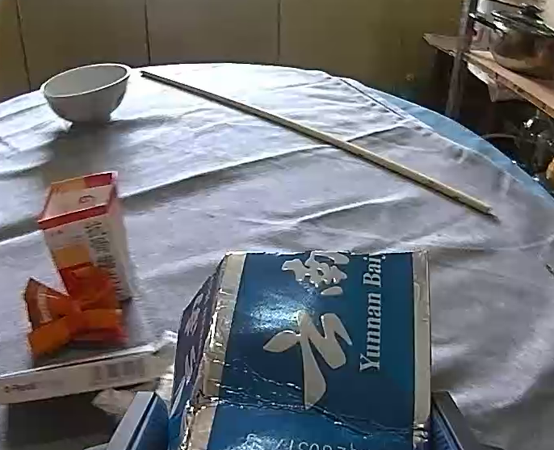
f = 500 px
please estimate depth for the spot at pixel 445,42
Roughly is fine. 145 centimeters
What's the distance from my viewpoint to the long pale stick near 335,142? Roughly is fine. 55 centimeters
What is the direct line distance between the white bowl near 86,93 and the short blue-and-silver toothpaste box near 310,390? Roughly is fine. 53 centimeters
Estimate depth: the spot at pixel 526,92. Roughly is fine. 83 centimeters
In this picture, how far from the camera is the upright orange-and-white carton near 90,237? Roughly is fine. 31 centimeters
Farther one, the flat white box near 72,378 or the white bowl near 86,93? The white bowl
Answer this for the image: the short blue-and-silver toothpaste box near 310,390 closer to the camera than the crumpled orange wrapper near 76,317? Yes
How far into the scene is the spot at pixel 135,341, counting from the camera? Roughly is fine. 31 centimeters
